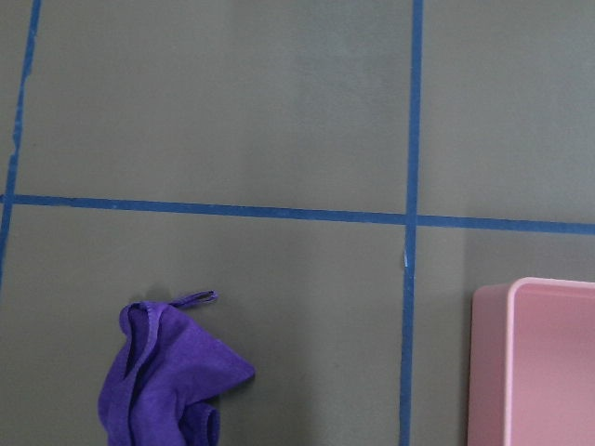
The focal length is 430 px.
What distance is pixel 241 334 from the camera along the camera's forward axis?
40.5 centimetres

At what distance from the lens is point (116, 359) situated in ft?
1.279

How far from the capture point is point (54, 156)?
1.430 feet

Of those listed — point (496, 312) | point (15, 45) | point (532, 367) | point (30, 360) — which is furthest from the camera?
point (15, 45)

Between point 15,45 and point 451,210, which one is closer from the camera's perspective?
point 451,210

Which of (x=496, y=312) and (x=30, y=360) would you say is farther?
(x=30, y=360)

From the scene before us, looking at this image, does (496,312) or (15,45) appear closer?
(496,312)

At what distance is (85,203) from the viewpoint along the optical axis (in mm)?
428

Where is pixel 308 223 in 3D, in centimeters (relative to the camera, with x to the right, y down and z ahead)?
(1.0, 0.2, 41.1)

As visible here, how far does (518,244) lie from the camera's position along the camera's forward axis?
39.4 cm

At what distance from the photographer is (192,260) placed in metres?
0.415

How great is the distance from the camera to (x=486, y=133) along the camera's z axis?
0.407 m

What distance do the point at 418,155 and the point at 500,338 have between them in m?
0.183

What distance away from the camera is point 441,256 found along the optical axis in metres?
0.398

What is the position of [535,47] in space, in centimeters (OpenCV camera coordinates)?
(23.0, -16.8, 41.3)

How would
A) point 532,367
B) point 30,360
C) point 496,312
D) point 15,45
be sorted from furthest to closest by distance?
point 15,45
point 30,360
point 532,367
point 496,312

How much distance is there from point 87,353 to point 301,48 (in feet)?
1.198

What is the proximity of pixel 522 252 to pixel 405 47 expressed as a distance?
22.5 centimetres

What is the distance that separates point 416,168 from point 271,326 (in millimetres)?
203

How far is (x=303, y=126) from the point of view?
42.1cm

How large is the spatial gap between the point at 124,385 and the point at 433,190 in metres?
0.324

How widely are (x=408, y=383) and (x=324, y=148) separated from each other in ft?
0.762

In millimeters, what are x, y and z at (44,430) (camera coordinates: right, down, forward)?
(-243, 200, 408)
